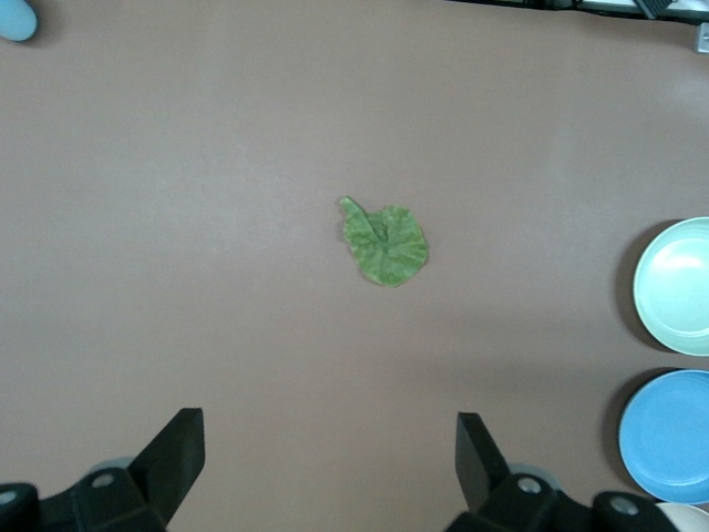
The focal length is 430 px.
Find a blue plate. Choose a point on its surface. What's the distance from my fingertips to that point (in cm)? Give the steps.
Where the fingertips would meet: at (331, 433), depth: about 16.4 cm
Blue plate: at (663, 438), depth: about 62.3 cm
Forward = object depth - fingertip depth = 62.3 - 16.4 = 45.9 cm
Right of the fingertips: about 45.7 cm
Down from the fingertips: about 18.3 cm
Distance = sqrt(forward^2 + right^2 + down^2) = sqrt(45.9^2 + 45.7^2 + 18.3^2) = 67.3 cm
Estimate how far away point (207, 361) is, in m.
0.641
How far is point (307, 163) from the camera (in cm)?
62.7
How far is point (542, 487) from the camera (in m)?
0.102
